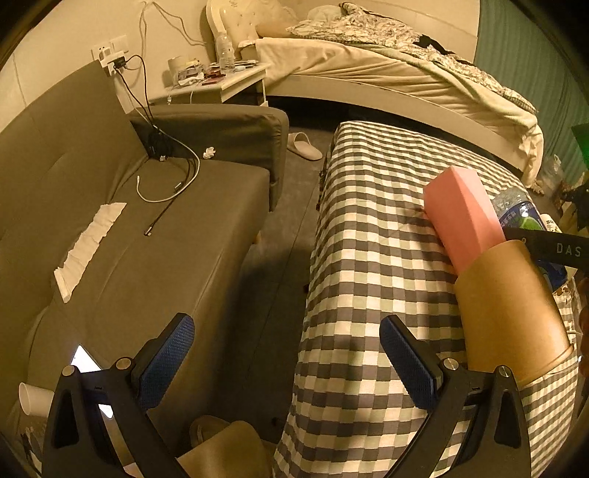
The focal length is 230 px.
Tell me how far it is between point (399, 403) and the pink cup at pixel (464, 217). Just about 14.0 centimeters.
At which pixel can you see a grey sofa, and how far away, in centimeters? (110, 235), 45.1 centimeters
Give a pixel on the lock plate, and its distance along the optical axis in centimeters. I can't spot any lock plate.
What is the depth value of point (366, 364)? Close to 12.3 centimeters.
